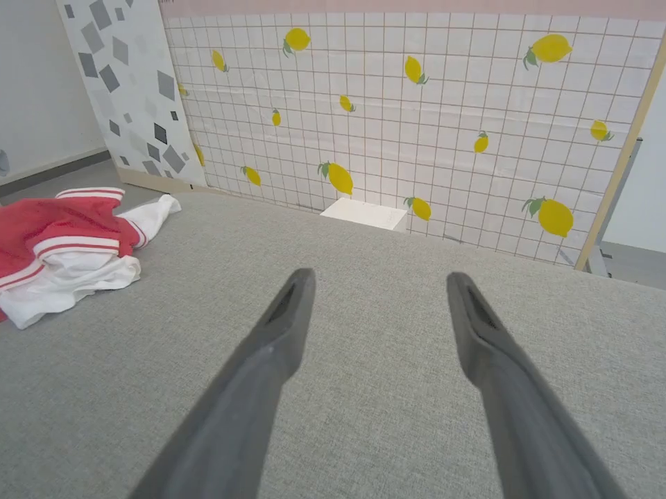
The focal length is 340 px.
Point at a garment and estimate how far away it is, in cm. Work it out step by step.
Position in the image: (41, 254)
Edges: (38, 198), (79, 300)
Apparent size = sqrt((79 - 38)**2 + (300 - 198)**2) = 110 px
Physical size ~ 10.6 cm
Distance from the camera = focal length * physical size / apparent size = 340 * 10.6 / 110 = 32.8 cm
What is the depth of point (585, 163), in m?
0.73
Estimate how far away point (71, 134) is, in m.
1.63
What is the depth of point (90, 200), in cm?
32.8
